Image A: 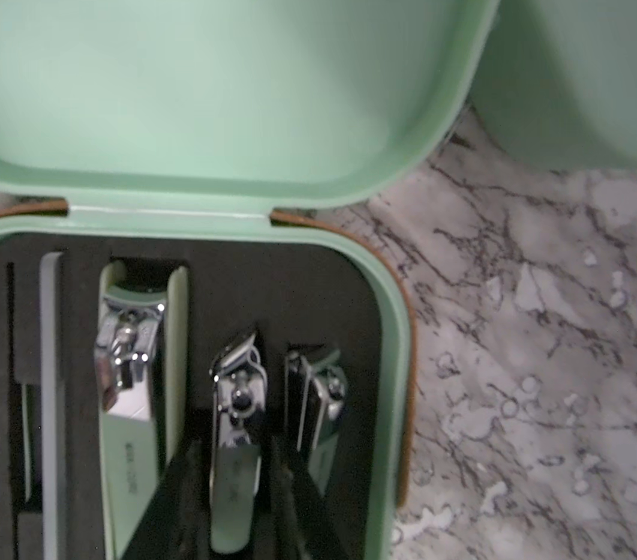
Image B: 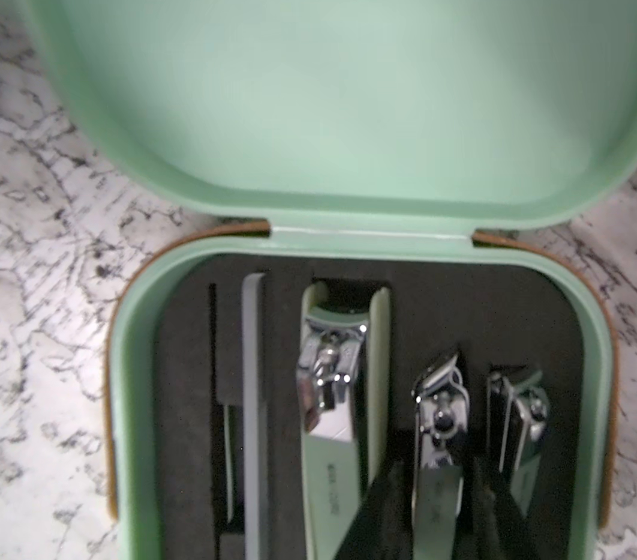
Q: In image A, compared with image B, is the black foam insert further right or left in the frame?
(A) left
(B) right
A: A
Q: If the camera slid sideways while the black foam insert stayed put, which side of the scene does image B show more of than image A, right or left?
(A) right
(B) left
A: B
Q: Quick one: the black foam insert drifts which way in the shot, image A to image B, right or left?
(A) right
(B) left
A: A
